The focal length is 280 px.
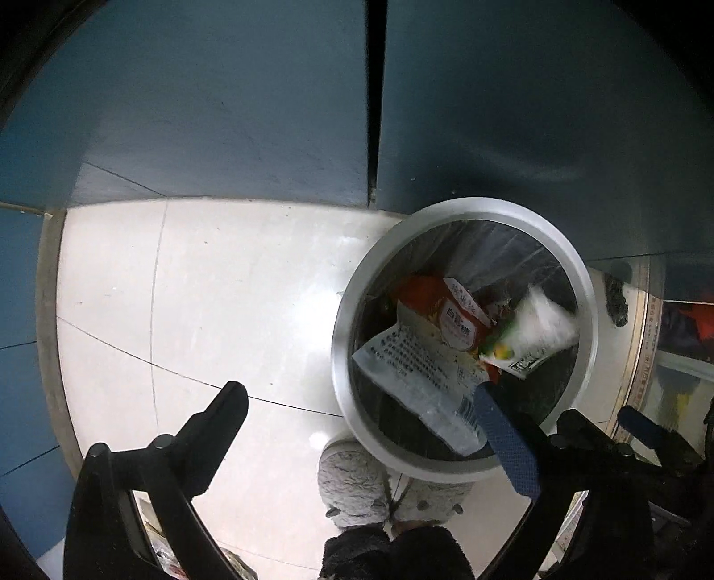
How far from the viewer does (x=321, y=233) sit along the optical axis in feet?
1.585

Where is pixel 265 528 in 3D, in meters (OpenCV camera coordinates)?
(-0.251, 0.602, 0.521)

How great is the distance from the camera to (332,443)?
50.2cm

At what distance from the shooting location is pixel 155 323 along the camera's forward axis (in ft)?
1.652

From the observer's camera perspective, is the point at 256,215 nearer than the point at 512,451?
No

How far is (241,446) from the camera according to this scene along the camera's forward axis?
1.671 feet

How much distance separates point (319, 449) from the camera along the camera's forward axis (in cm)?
50.8

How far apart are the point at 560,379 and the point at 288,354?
17.38 inches

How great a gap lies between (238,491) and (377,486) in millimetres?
361

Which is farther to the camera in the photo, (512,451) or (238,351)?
(238,351)

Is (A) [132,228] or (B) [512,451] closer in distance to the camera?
(B) [512,451]

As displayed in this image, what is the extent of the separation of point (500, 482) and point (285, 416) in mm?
532

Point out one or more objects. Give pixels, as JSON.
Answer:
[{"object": "orange-red packet", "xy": [446, 312]}]

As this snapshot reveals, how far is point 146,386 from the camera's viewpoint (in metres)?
0.513

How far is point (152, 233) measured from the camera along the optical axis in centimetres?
49.2

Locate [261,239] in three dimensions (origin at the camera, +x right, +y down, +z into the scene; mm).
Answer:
(-183, -123, 487)

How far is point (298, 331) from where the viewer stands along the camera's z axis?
496mm

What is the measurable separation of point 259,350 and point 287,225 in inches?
9.52
